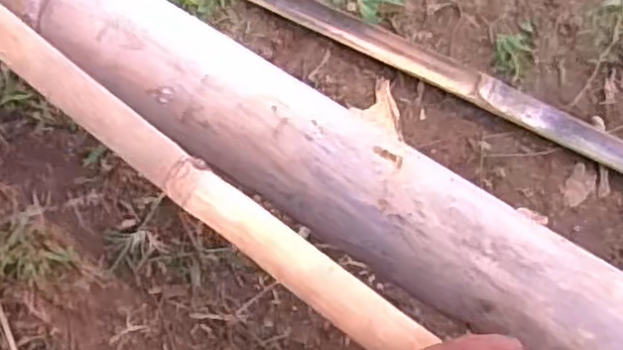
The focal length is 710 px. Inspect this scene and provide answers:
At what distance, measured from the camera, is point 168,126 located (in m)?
0.532

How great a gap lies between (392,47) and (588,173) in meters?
0.240

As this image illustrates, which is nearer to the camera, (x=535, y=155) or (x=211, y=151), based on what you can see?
(x=211, y=151)

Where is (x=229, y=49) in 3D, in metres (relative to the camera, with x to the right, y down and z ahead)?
(-0.062, -0.096, 0.544)

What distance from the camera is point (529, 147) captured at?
719 mm

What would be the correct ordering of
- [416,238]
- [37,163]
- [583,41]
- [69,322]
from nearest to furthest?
[416,238]
[69,322]
[37,163]
[583,41]

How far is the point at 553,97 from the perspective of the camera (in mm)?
749

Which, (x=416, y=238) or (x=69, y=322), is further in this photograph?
(x=69, y=322)

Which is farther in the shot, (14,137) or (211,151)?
(14,137)

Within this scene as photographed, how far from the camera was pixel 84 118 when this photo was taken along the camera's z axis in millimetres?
456

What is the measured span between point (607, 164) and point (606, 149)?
0.016 metres

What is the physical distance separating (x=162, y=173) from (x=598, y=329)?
0.290 metres

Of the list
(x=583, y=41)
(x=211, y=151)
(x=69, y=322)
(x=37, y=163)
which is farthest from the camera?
(x=583, y=41)

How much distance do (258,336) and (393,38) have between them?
1.126 feet

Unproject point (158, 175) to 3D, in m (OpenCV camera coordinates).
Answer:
(-0.094, 0.001, 0.438)

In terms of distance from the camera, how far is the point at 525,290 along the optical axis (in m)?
0.456

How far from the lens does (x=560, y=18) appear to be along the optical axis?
0.784 meters

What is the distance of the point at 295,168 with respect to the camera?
500 millimetres

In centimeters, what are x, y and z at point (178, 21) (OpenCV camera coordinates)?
(-10.3, -11.9, 55.5)

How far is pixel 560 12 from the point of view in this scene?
0.787 metres

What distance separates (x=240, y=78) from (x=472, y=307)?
0.232 m

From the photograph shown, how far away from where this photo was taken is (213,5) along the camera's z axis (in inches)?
30.16

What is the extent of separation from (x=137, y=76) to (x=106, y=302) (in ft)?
0.725
